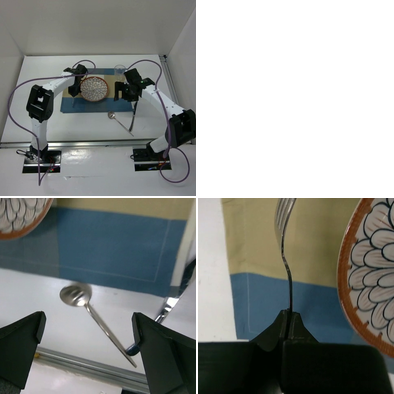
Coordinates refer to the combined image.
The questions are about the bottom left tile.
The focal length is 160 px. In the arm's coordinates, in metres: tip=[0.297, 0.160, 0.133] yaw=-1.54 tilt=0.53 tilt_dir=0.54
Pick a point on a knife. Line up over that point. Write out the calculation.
Knife: at (182, 283)
Going straight down, the gripper lands at: (111, 278)
Gap right in the picture ≈ 0.103 m
Gap up in the picture ≈ 0.000 m
Picture right, in the arm's axes = (cos(yaw), sin(yaw)) = (cos(-1.54), sin(-1.54)) = (0.031, -1.000)
Picture up, in the arm's axes = (-sin(yaw), cos(yaw)) = (1.000, 0.031)
Move = gap right * picture right + gap up * picture up = 0.103 * (0.031, -1.000) + 0.000 * (1.000, 0.031) = (0.003, -0.103) m
Target = tip + move = (0.297, 0.160) + (0.003, -0.103) = (0.300, 0.057) m
Distance to move = sqrt(0.003^2 + (-0.103)^2) = 0.103 m
Already lined up (within 0.02 m)? 0.103 >= 0.02, so no
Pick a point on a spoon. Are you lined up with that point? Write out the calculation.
Spoon: at (82, 298)
Going straight down, the gripper lands at: (111, 278)
Gap right in the picture ≈ -0.047 m
Gap up in the picture ≈ -0.039 m
Picture right, in the arm's axes = (cos(yaw), sin(yaw)) = (cos(-1.54), sin(-1.54)) = (0.031, -1.000)
Picture up, in the arm's axes = (-sin(yaw), cos(yaw)) = (1.000, 0.031)
Move = gap right * picture right + gap up * picture up = -0.047 * (0.031, -1.000) + (-0.039) * (1.000, 0.031) = (-0.040, 0.046) m
Target = tip + move = (0.297, 0.160) + (-0.040, 0.046) = (0.257, 0.206) m
Distance to move = sqrt((-0.040)^2 + 0.046^2) = 0.061 m
Lined up (within 0.02 m)? 0.061 >= 0.02, so no
